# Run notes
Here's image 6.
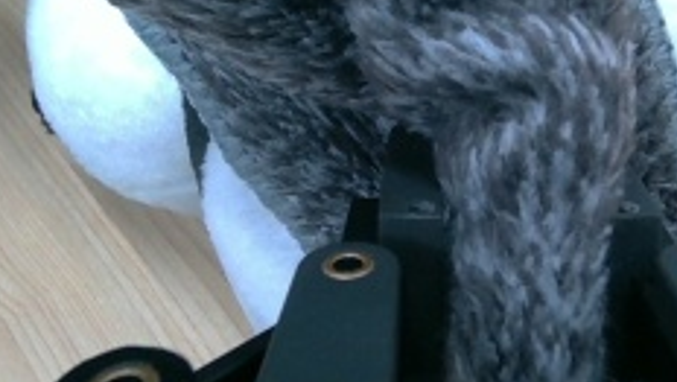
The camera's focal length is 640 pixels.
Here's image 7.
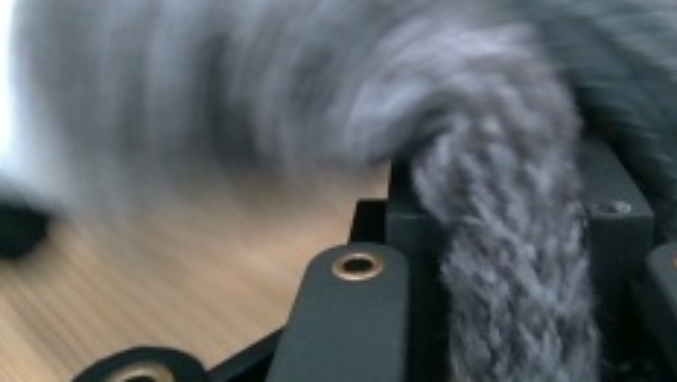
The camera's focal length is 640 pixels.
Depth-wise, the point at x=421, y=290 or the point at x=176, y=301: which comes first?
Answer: the point at x=421, y=290
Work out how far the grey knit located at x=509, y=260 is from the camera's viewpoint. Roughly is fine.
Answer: 0.07 m
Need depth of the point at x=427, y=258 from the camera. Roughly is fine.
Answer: 0.08 m
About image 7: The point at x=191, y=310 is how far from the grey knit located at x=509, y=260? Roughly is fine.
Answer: 0.20 m
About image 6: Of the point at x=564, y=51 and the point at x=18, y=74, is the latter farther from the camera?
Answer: yep
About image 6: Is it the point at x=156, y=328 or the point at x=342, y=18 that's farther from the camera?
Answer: the point at x=156, y=328
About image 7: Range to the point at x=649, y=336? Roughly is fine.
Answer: 0.07 m
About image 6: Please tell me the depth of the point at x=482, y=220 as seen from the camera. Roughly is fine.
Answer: 0.07 m
